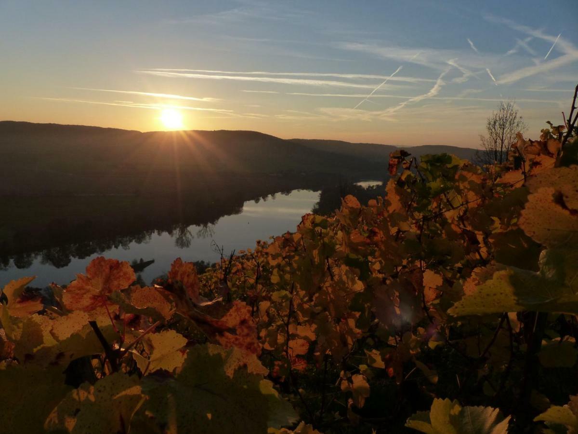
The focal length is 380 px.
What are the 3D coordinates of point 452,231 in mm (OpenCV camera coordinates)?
(793, 69, 1836)

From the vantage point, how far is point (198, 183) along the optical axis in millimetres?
73312

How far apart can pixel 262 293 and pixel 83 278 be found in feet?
12.1

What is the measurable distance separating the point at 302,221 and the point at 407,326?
3.78 ft

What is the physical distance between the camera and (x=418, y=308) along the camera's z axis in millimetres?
1598

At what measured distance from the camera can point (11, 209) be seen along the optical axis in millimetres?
48969

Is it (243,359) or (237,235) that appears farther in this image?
(237,235)

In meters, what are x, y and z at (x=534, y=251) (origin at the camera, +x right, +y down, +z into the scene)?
(0.70, 0.10, 1.07)

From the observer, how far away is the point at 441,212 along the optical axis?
176cm

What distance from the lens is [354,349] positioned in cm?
290

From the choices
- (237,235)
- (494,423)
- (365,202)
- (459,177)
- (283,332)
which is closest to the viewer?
(494,423)

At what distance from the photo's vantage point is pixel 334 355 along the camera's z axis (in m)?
1.92

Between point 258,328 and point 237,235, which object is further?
point 237,235

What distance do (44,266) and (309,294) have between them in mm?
34767

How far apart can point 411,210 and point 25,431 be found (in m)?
1.79

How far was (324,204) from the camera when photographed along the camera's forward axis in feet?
123

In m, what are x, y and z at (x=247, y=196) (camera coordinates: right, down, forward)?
(-7.37, -3.66, 67.56)

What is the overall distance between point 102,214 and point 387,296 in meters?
51.1

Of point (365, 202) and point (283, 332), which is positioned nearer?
point (283, 332)

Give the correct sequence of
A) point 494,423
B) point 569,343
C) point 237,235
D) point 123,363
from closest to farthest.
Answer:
point 494,423, point 123,363, point 569,343, point 237,235

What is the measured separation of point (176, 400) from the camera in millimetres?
434

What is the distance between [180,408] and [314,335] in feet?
5.99

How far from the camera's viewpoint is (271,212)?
55938mm
